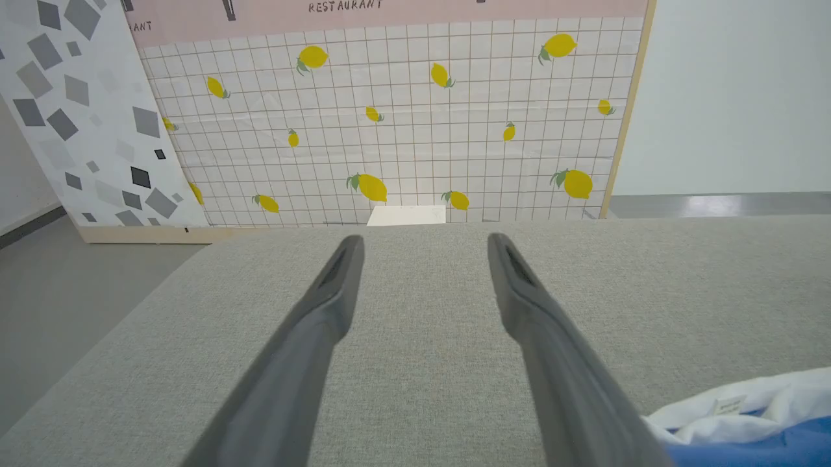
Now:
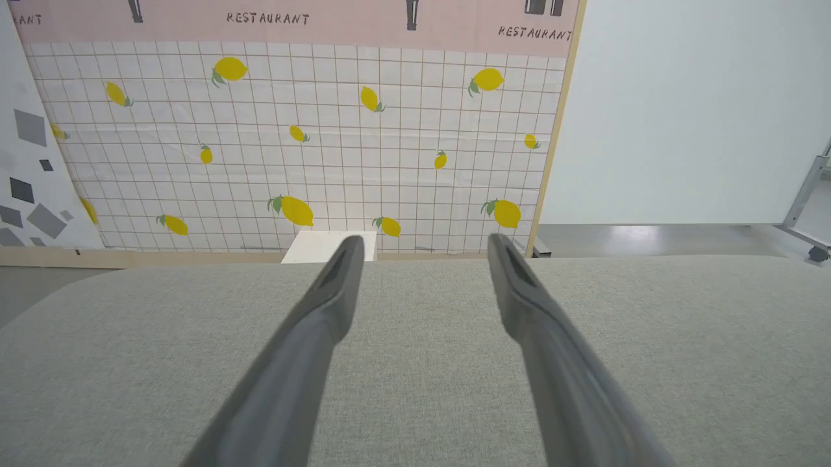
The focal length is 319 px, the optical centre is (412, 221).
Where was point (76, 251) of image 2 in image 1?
[185, 229]
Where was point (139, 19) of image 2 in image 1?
[232, 17]
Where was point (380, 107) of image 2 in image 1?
[450, 83]
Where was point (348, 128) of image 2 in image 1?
[419, 106]
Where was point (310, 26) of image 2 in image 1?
[384, 9]
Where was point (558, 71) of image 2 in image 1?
[634, 30]
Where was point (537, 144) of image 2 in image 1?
[612, 110]
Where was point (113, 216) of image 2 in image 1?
[215, 197]
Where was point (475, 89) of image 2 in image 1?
[546, 57]
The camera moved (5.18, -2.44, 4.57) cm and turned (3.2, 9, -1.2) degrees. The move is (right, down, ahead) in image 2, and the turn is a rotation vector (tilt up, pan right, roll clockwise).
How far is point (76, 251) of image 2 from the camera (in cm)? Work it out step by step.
Match in image 1: (185, 229)
Lens distortion: too large to triangulate
Depth by eye: about 89.6 cm
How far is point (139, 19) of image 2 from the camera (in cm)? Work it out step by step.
Match in image 1: (232, 17)
Lens distortion: too large to triangulate
Depth by eye: about 64.6 cm
